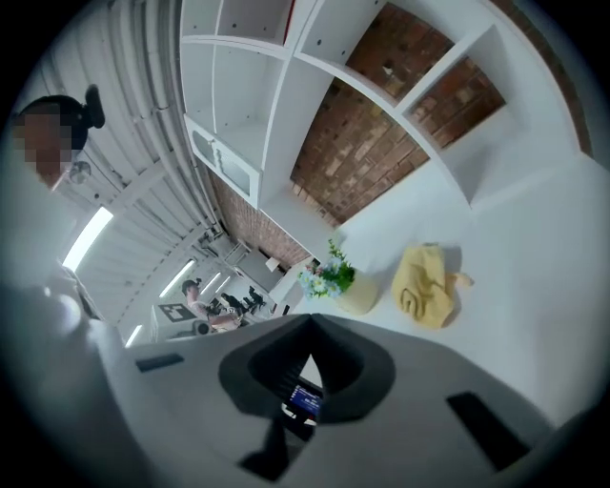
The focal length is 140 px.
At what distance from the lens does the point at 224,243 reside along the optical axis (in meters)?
3.936

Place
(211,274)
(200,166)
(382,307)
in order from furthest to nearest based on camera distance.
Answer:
(211,274) > (200,166) > (382,307)

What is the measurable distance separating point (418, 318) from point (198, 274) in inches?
218.76

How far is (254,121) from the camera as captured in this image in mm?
592

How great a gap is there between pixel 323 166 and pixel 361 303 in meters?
0.688

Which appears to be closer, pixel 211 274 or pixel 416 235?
pixel 416 235

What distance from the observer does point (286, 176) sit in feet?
2.566

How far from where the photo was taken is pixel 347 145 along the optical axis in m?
0.558

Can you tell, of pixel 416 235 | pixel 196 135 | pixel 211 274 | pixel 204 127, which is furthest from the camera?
pixel 211 274

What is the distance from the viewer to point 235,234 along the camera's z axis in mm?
3408

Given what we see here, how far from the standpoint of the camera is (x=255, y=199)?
69.7 cm

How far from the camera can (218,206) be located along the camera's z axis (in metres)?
2.594

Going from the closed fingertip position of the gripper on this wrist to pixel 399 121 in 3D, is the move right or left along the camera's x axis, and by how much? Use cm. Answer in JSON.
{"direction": "right", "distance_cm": 17.7}

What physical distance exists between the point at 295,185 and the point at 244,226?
70.76 inches

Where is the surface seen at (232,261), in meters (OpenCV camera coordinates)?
(-1.841, 0.445, 3.142)

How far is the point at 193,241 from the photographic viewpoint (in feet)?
9.226

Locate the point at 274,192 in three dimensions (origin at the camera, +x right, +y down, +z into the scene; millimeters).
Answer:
(-210, -297, 801)

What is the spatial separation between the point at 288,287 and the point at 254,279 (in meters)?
1.411

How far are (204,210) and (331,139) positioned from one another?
253.9 centimetres

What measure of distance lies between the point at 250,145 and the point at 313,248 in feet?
2.042

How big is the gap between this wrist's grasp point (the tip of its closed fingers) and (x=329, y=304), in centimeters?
39.8

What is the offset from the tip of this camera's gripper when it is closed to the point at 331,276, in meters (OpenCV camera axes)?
(0.053, 0.020, 0.197)

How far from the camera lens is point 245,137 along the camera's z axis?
54.8cm

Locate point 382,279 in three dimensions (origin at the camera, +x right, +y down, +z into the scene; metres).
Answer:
(0.188, 0.096, 0.344)

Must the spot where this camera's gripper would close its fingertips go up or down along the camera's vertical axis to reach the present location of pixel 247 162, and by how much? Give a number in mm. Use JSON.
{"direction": "up", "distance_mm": 383}

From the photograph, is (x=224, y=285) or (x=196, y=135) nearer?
(x=196, y=135)

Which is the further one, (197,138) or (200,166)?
(200,166)
